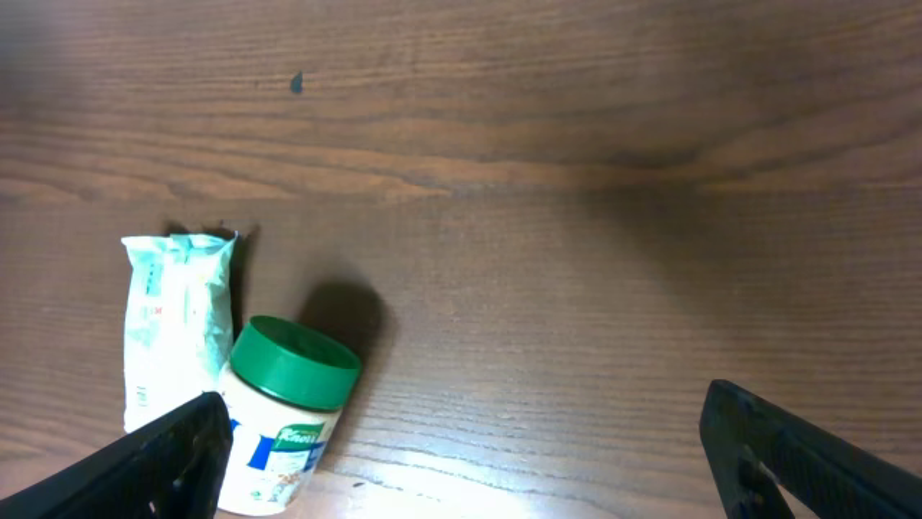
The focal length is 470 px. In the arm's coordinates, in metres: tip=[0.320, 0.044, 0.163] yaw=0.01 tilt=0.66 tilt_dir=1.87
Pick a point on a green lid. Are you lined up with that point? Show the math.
Green lid: at (298, 366)
Going straight down, the gripper lands at: (524, 381)
Offset right in the picture ≈ -0.104 m
Offset up in the picture ≈ 0.008 m
Picture right, in the arm's axes = (cos(yaw), sin(yaw)) = (cos(0.01), sin(0.01)) = (1.000, 0.010)
Picture up, in the arm's axes = (-sin(yaw), cos(yaw)) = (-0.010, 1.000)
Move = offset right · picture right + offset up · picture up = -0.104 · (1.000, 0.010) + 0.008 · (-0.010, 1.000) = (-0.104, 0.007) m
New position = tip + move = (0.320, 0.044) + (-0.104, 0.007) = (0.216, 0.051) m
Length of the move = √((-0.104)² + 0.007²) = 0.104 m
Lined up (within 0.02 m)? 0.104 ≥ 0.02, so no
